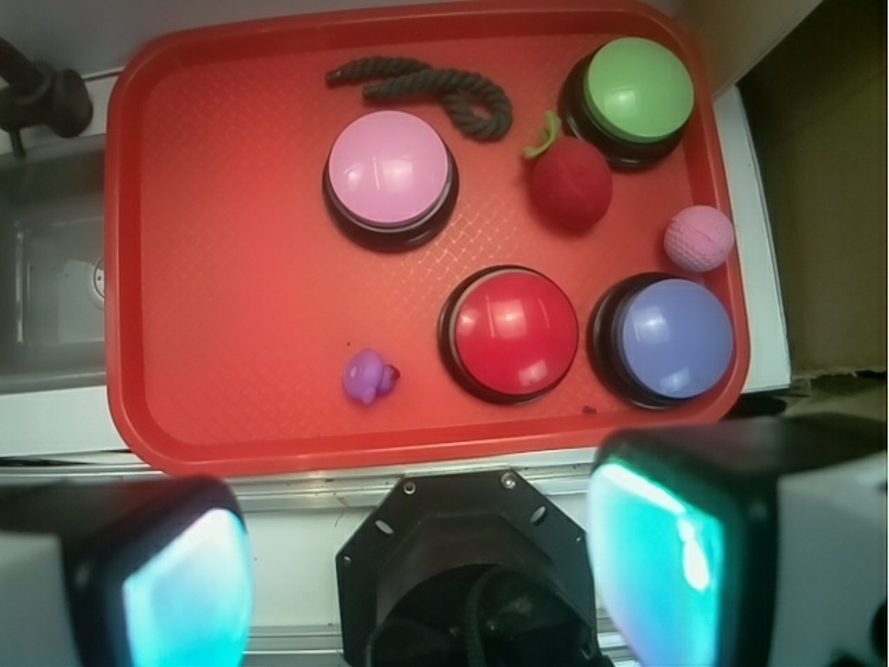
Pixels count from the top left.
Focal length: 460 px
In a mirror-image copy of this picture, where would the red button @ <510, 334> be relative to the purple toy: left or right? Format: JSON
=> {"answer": "left"}
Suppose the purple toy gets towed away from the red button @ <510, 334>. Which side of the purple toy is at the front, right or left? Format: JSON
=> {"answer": "left"}
